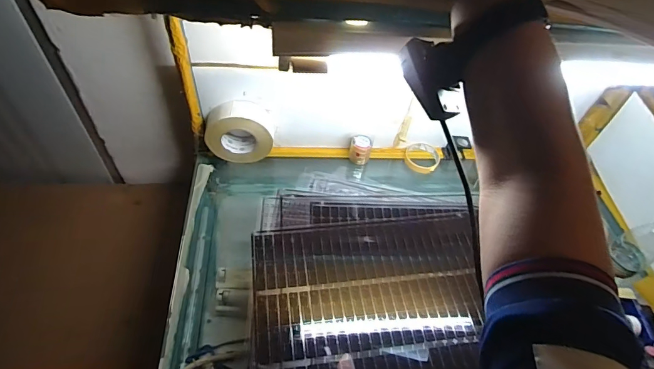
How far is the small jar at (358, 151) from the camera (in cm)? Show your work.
Endpoints: (360, 134), (360, 165)
True span ≈ 7.5 cm
Span in pixels = 165 − 134 = 31 px
Focal length ≈ 390 px
Depth = focal length × true span / span in pixels = 390 × 7.5 / 31 = 94.4 cm
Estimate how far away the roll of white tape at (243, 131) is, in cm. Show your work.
Endpoints: (204, 131), (274, 131)
True span ≈ 15.9 cm
Span in pixels = 274 − 204 = 70 px
Depth = focal length × true span / span in pixels = 390 × 15.9 / 70 = 88.6 cm
